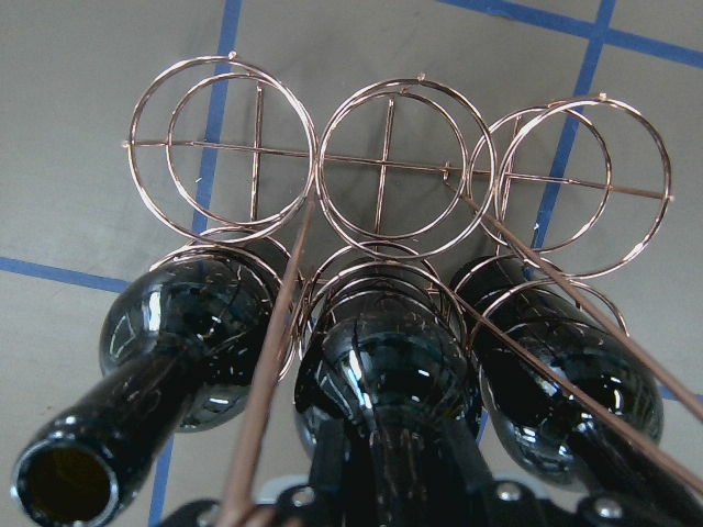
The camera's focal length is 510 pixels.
[INFO] depth to the spot at pixel <346, 204> (centimetres): 36
[INFO] the spot at pixel <543, 19> z distance from camera (centimetres): 33
[INFO] depth of the spot at pixel <487, 55> (centimetres): 33
